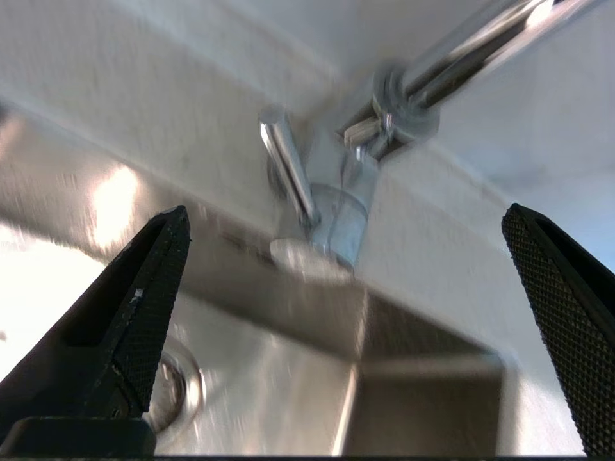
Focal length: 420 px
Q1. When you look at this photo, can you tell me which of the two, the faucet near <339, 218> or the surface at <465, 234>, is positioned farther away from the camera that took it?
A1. surface at <465, 234>

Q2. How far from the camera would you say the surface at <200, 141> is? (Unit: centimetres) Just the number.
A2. 25.3

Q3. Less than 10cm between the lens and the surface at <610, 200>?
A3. no

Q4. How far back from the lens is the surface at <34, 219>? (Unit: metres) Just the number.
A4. 0.358

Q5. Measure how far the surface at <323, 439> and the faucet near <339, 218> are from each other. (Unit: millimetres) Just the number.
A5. 362

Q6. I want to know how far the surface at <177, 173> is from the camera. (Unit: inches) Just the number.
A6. 9.4

